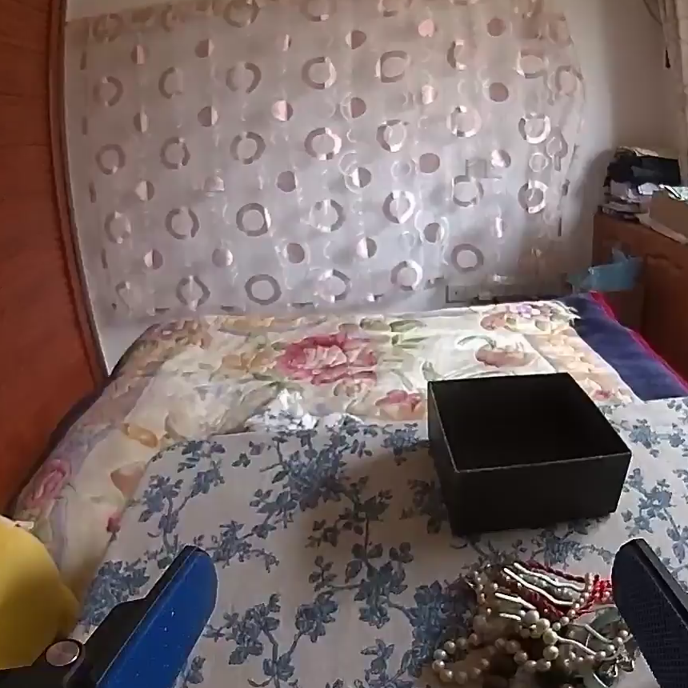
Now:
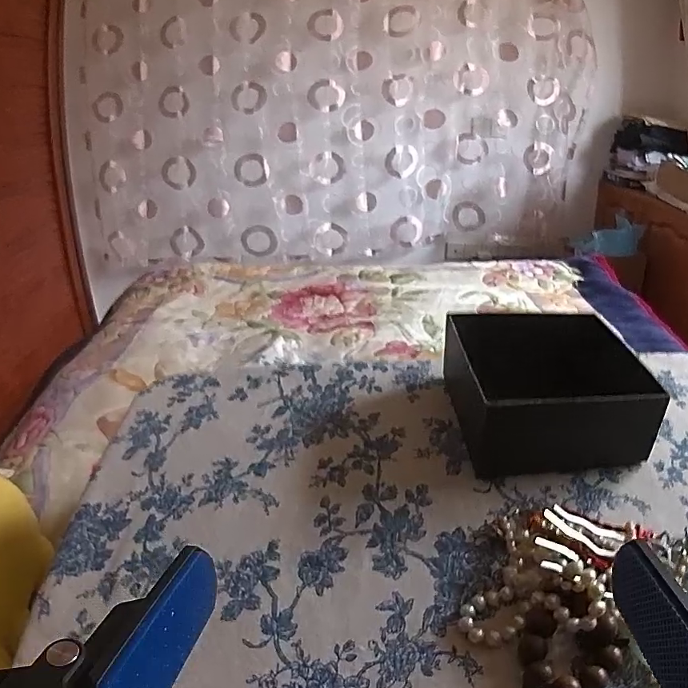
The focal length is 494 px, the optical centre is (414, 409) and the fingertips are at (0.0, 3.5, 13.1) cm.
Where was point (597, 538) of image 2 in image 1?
[555, 589]
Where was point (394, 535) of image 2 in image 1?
[378, 589]
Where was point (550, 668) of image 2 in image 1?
out of view
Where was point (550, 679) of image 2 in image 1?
out of view
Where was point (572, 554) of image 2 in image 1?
[529, 605]
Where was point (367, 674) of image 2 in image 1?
out of view
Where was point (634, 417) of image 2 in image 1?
[597, 475]
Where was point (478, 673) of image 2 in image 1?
out of view
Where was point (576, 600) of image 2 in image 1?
[533, 645]
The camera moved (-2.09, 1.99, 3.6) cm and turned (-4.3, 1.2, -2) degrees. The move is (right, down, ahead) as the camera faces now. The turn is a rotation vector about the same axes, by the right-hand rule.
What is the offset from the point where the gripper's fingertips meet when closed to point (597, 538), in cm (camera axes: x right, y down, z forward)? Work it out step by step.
In image 1: (555, 589)
Lens distortion: large, but it mostly cancels out here
Without the rotation = (555, 589) rotated by (4.3, -1.2, 2) degrees = (535, 552)
Parallax in x = 535 − 597 = -62 px
Pixels from centre = 535 − 414 = 121 px
Depth = (focal length × move right − pixels from centre × move ahead) ÷ parallax = (494 × (-2.09) − 121 × 3.6) ÷ (-62) = (-1032.46 − 435.6) ÷ (-62) = -1468.06 ÷ (-62) = 23.7 cm
Right of the camera ≈ 9.5 cm
Down from the camera ≈ 6.7 cm
Offset = (right, down, depth) − fingertips = (9.5, 6.7, 23.7) − (0.0, 3.5, 13.1) = (9.5, 3.2, 10.6) cm
Would closing now pinch that exact spot? no
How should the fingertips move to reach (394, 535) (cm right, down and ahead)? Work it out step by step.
In image 1: (378, 589)
Lens distortion: small
Without the rotation = (378, 589) rotated by (4.3, -1.2, 2) degrees = (363, 547)
Parallax in x = 363 − 394 = -31 px
Pixels from centre = 363 − 414 = -51 px
Depth = (focal length × move right − pixels from centre × move ahead) ÷ parallax = (494 × (-2.09) − (-51) × 3.6) ÷ (-31) = (-1032.46 − (-183.6)) ÷ (-31) = -848.86 ÷ (-31) = 27.4 cm
Right of the camera = (x − centre x) × depth ÷ focal length = (394 − 414) × 27.4 ÷ 494 = -1.1 cm
Down from the camera = (y − centre y) × depth ÷ focal length = (535 − 409) × 27.4 ÷ 494 = 7.0 cm
Offset = (right, down, depth) − fingertips = (-1.1, 7.0, 27.4) − (0.0, 3.5, 13.1) = (-1.1, 3.5, 14.3) cm
Would closing now pinch that exact spot? no
